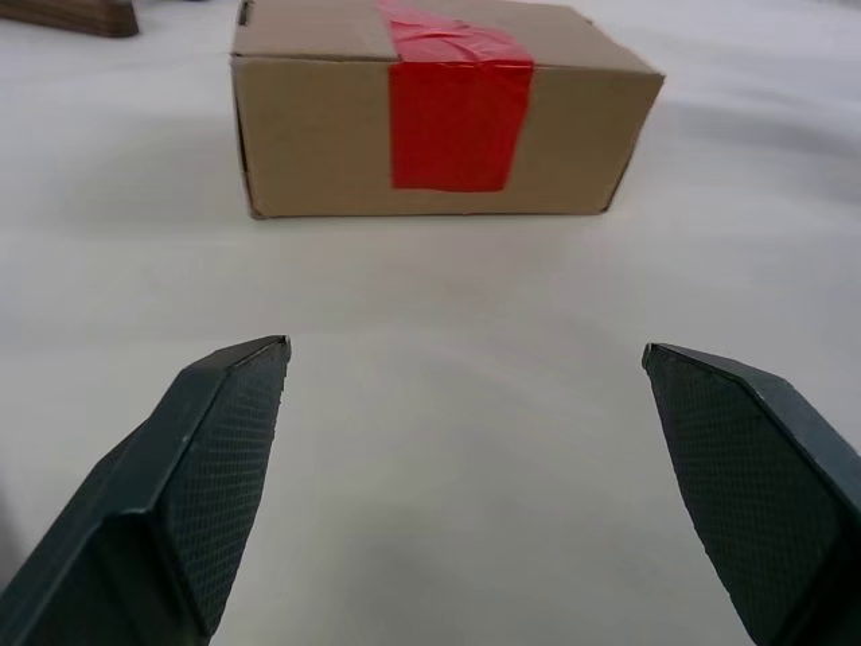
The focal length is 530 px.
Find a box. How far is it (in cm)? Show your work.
Position in the image: (444, 113)
Opposite edges: (236, 109), (649, 109)
Apparent size = 649 - 236 = 413 px
Actual size ≈ 15.3 cm
Distance = focal length * actual size / apparent size = 530 * 15.3 / 413 = 19.6 cm
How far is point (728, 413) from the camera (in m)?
0.07
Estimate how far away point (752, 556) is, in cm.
6.8
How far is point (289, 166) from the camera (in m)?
0.19
